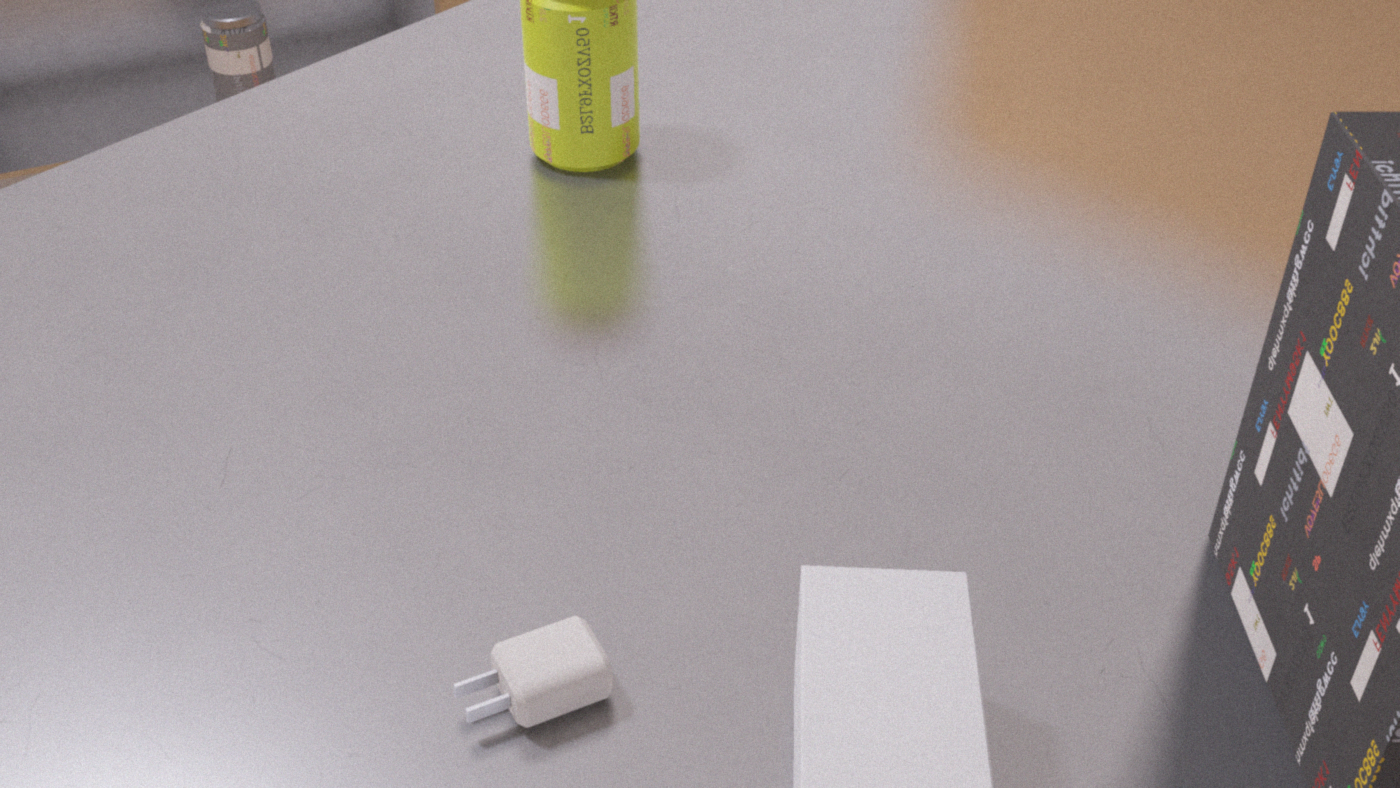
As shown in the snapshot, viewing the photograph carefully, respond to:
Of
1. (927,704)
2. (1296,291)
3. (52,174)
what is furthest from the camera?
(52,174)

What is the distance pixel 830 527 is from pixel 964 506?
6.0 centimetres

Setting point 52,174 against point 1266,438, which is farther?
point 52,174

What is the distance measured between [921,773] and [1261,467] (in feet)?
0.663

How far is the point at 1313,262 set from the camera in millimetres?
527

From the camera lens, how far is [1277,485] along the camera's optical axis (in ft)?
1.835

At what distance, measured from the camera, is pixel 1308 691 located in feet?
1.745

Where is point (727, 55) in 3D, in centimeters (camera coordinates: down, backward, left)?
(-22.1, -99.1, -1.8)

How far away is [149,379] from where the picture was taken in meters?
0.714

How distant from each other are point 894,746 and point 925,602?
0.064 meters

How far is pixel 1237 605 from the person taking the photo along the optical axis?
0.600m

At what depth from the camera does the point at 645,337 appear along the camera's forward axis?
29.26 inches

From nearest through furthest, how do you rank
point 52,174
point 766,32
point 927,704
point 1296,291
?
point 927,704 → point 1296,291 → point 52,174 → point 766,32

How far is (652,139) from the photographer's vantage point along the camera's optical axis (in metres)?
0.901

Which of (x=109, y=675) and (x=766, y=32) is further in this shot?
(x=766, y=32)

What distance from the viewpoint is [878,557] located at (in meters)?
0.623

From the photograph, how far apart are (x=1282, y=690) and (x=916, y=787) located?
0.175 metres

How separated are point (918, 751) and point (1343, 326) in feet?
0.656

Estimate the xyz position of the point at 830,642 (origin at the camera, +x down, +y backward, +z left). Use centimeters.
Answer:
(8.3, -50.7, -4.4)

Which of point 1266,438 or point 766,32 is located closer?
point 1266,438

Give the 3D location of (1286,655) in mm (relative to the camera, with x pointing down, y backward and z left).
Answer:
(95, -551, -213)

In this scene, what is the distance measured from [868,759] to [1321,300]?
0.730ft

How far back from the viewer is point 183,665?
0.575m
